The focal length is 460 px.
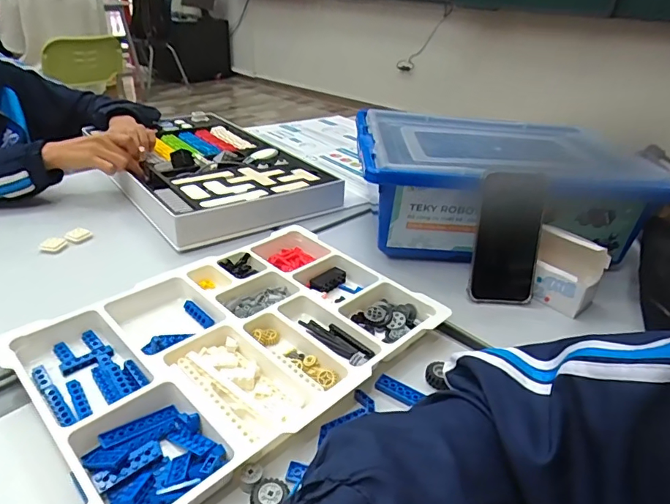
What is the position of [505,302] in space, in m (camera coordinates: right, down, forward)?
(0.216, 0.064, 0.587)

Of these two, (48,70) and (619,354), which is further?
(48,70)

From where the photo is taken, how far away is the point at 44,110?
1011mm

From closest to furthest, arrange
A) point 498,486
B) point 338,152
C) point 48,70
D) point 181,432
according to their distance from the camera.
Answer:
point 498,486 → point 181,432 → point 338,152 → point 48,70

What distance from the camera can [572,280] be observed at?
0.56 m

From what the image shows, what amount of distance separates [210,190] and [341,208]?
21.7 centimetres

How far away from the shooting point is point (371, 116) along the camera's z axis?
76.1cm

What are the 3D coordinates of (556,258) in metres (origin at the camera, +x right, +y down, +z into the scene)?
(0.276, 0.008, 0.576)

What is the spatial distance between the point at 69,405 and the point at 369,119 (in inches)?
22.55

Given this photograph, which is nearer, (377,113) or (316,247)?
(316,247)

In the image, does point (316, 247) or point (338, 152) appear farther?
point (338, 152)

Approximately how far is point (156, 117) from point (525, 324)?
85.2cm

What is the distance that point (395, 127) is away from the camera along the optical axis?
76.6cm

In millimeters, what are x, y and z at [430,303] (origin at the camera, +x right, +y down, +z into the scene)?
(109, 59, 530)

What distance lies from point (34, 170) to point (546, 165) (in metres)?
0.75

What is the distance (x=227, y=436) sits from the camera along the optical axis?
366 mm

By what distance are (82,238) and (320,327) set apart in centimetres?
39.0

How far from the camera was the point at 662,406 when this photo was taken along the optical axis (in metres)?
0.25

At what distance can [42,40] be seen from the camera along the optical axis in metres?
2.04

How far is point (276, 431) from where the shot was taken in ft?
1.28

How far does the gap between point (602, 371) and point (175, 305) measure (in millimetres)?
435

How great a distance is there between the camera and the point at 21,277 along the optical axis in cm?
58.2

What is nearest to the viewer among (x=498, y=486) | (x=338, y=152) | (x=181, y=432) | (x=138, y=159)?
(x=498, y=486)
